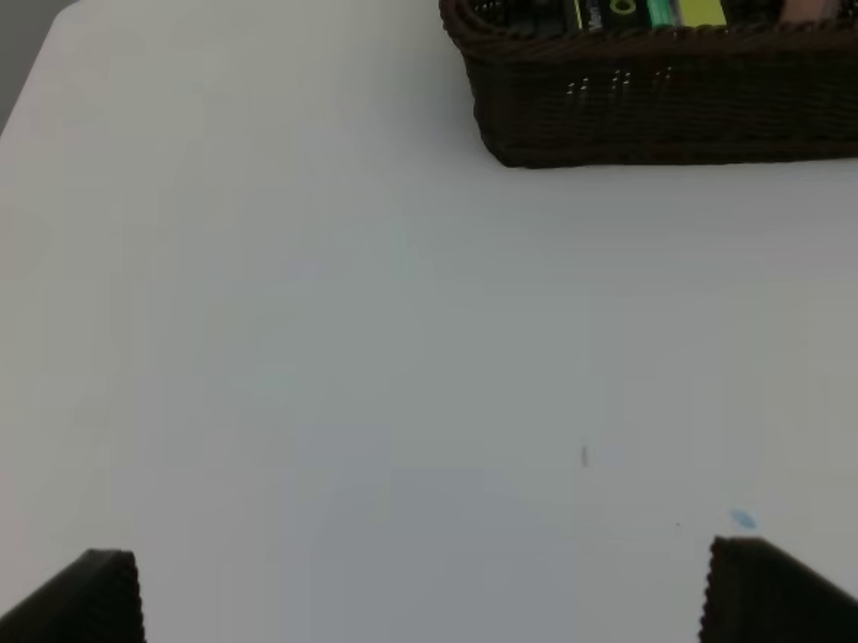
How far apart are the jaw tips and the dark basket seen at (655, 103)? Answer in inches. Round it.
About 16 in.

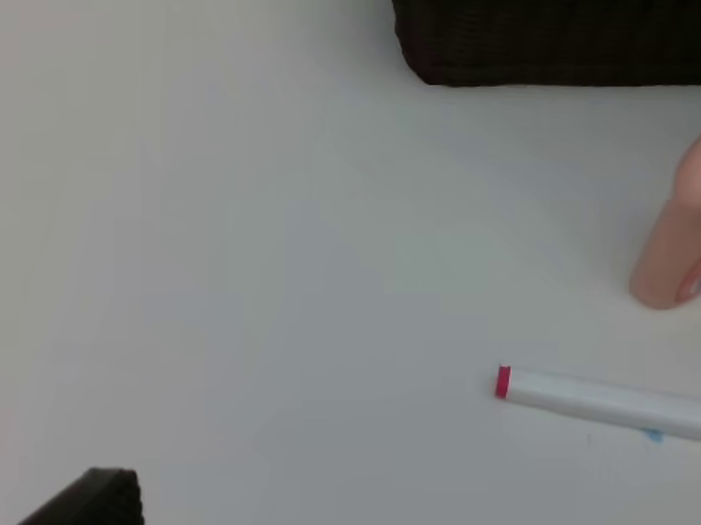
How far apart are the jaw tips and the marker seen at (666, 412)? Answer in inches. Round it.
About 12 in.

